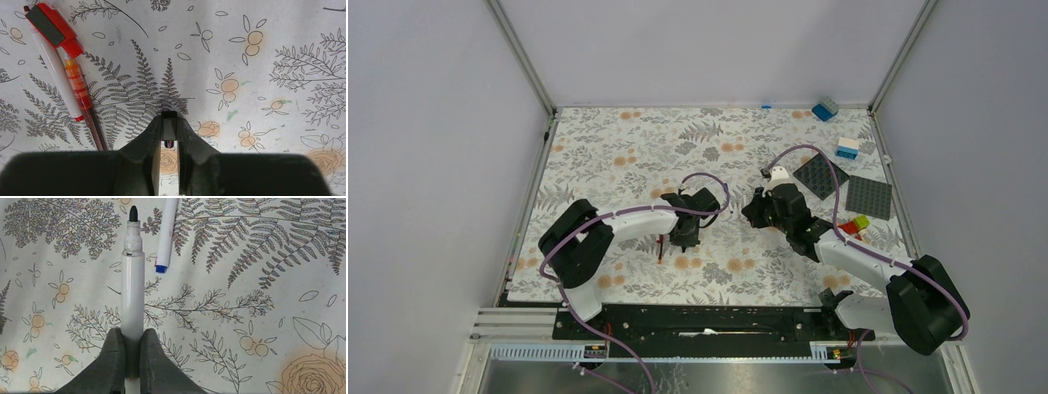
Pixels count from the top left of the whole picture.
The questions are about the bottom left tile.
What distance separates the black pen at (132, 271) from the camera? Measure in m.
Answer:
0.120 m
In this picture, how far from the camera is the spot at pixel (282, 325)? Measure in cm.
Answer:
22.1 cm
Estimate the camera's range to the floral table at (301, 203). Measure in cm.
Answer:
22.7 cm
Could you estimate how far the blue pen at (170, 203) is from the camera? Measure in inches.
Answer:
9.4 in
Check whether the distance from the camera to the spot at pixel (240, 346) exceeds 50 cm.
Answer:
no
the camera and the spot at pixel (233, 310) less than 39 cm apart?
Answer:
yes
